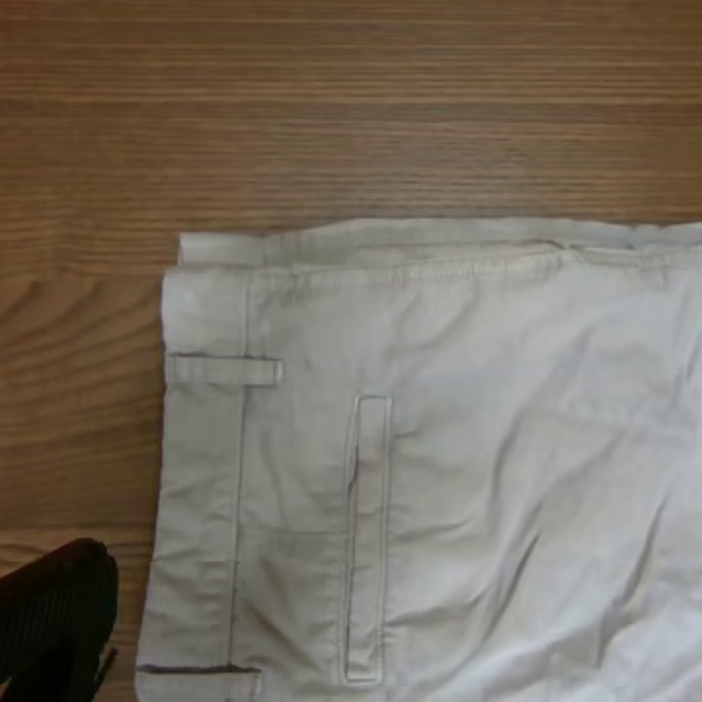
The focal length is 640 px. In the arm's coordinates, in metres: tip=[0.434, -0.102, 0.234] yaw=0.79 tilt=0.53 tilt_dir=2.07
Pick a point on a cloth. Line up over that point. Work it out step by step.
Cloth: pixel (509, 412)
Spot straight below the gripper: (343, 437)
Offset right in the image ~ 0.088 m
Offset up in the image ~ 0.013 m
Image right, in the arm's axes = (cos(yaw), sin(yaw)) = (cos(0.79), sin(0.79)) = (0.704, 0.710)
Image up, in the arm's axes = (-sin(yaw), cos(yaw)) = (-0.710, 0.704)
Move = offset right * image right + offset up * image up = 0.088 * (0.704, 0.710) + 0.013 * (-0.710, 0.704) = (0.053, 0.072) m
Target = tip + move = (0.434, -0.102) + (0.053, 0.072) = (0.487, -0.030) m
Distance to move = sqrt(0.053**2 + 0.072**2) = 0.089 m
Lined up before moving (within 0.02 m)? 0.089 >= 0.02, so no
